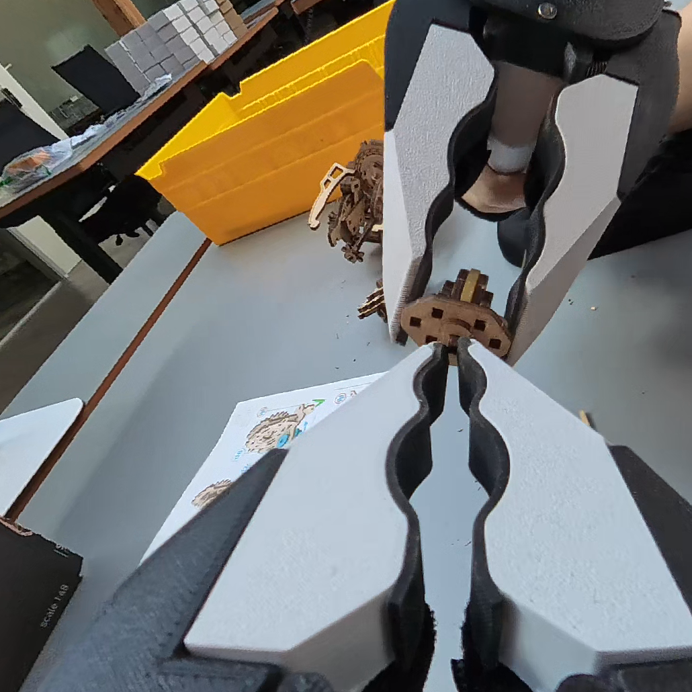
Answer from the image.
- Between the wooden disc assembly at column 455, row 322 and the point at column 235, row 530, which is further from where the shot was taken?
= wooden disc assembly at column 455, row 322
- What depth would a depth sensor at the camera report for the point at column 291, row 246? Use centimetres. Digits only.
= 56.2
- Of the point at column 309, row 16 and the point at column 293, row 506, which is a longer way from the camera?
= point at column 309, row 16
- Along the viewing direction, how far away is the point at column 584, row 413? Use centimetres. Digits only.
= 22.1
